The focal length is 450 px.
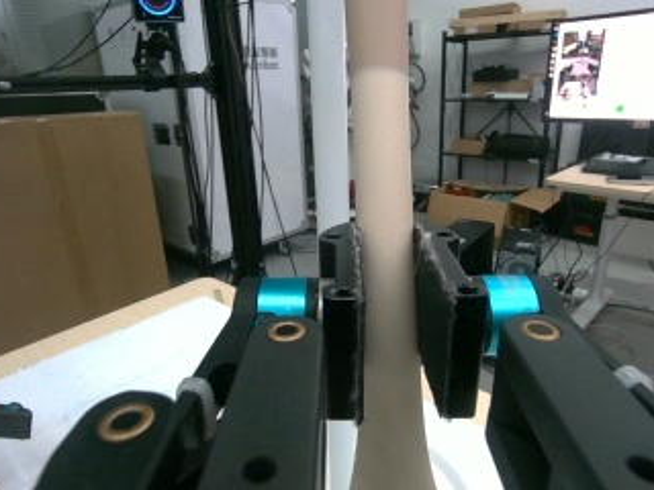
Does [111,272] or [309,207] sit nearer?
[111,272]

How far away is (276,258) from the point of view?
8.574 feet

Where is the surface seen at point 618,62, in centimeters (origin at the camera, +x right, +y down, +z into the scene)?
(96.6, -60.7, 143.3)

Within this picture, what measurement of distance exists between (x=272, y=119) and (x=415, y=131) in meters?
1.288

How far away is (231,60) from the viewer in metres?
1.365

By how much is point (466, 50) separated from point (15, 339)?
3.013 meters

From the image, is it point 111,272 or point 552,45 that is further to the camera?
point 111,272

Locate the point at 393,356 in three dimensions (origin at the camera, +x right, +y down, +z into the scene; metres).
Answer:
(0.015, 0.025, 0.098)

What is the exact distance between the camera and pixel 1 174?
162.7 centimetres

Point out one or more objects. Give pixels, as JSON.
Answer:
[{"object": "handle", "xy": [381, 154]}]

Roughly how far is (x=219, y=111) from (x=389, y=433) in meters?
1.459

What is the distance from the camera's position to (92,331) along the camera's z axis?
66.5cm

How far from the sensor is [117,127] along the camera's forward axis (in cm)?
181.6

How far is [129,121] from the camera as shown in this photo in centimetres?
183.8

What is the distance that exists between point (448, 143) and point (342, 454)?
10.461 ft

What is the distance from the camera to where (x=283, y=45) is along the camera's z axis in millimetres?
2349

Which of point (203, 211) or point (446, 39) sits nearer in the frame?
point (203, 211)

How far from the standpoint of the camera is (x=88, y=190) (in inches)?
71.32
